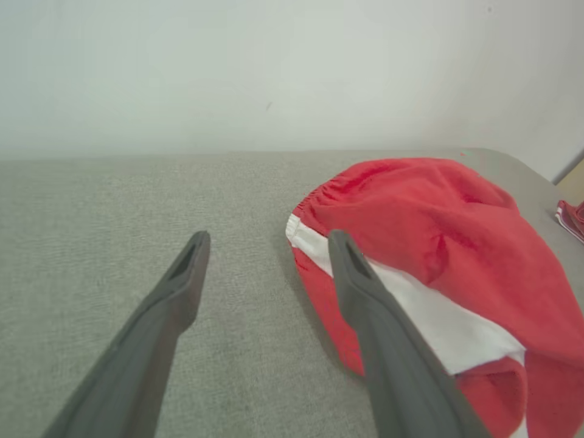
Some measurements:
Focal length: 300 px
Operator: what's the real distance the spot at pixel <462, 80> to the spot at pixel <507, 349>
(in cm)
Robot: 65.0 cm.
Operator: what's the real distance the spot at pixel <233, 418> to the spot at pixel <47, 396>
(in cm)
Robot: 10.1 cm.
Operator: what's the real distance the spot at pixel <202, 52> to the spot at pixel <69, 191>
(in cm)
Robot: 26.8 cm.
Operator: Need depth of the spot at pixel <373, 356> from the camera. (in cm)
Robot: 7.2 cm.
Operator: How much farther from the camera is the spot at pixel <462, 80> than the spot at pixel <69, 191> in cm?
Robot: 39.6 cm.
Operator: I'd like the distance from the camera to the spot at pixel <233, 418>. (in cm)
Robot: 15.7 cm.
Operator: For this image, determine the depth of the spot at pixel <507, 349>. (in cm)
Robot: 15.2 cm.
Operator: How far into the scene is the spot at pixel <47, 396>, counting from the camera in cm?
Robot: 13.6 cm.
